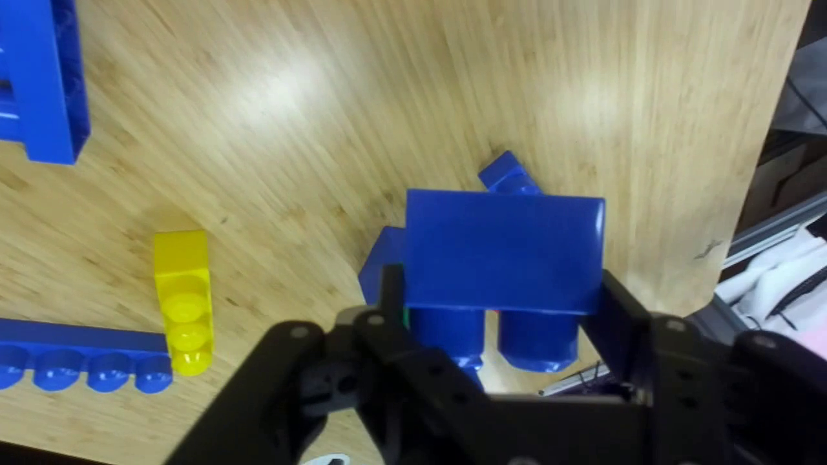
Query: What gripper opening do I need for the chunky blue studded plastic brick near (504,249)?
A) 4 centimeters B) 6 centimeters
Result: A)
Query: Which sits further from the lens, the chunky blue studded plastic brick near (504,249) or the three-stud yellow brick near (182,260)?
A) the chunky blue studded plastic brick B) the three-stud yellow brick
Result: B)
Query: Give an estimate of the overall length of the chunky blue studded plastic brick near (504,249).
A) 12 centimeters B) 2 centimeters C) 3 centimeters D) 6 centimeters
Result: D)
